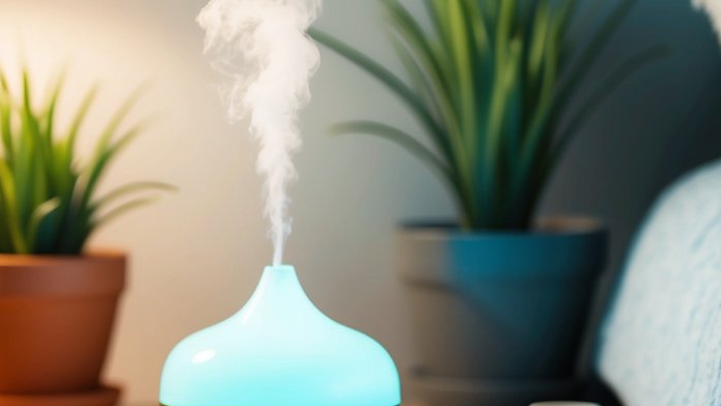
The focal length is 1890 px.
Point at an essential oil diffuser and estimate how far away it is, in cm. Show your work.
Pixel: (279, 385)
Edges: (161, 385), (400, 388)
Span in the image = sqrt((400 - 161)**2 + (388 - 385)**2) = 239 px
Actual span ~ 12.2 cm
Depth = focal length * actual span / span in the image = 1890 * 12.2 / 239 = 96.5 cm
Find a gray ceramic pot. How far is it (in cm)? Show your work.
Pixel: (498, 313)
Edges: (413, 390), (593, 221)
Span in the image = sqrt((593 - 413)**2 + (390 - 221)**2) = 247 px
Actual span ~ 16.1 cm
Depth = focal length * actual span / span in the image = 1890 * 16.1 / 247 = 123.2 cm
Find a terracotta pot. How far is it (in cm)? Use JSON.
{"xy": [34, 335], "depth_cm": 118.3}
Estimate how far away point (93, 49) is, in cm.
135.2
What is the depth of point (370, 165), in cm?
137.4
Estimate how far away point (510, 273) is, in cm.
121.5
